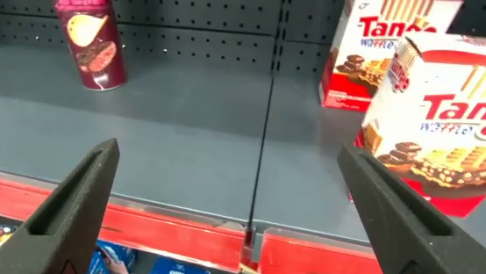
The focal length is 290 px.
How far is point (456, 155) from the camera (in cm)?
20.8
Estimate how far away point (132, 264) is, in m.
0.636
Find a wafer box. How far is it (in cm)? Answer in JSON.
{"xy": [439, 123], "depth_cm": 19.4}
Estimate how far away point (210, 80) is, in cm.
43.3
